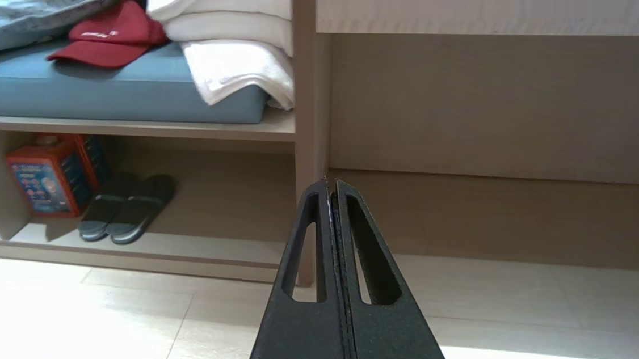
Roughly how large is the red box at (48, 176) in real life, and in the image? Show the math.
True size: about 20.0 cm
Edges: (38, 146), (63, 216)
Apparent size = sqrt((63 - 38)^2 + (216 - 146)^2) = 74 px
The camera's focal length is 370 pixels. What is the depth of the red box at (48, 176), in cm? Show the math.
Distance from the camera = focal length * true size / apparent size = 370 * 20.0 / 74 = 100.0 cm
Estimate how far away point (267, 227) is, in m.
0.998
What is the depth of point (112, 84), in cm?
68.6
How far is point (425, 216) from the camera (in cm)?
111.2
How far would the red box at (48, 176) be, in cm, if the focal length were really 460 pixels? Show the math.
Distance from the camera = focal length * true size / apparent size = 460 * 20.0 / 74 = 124.3 cm
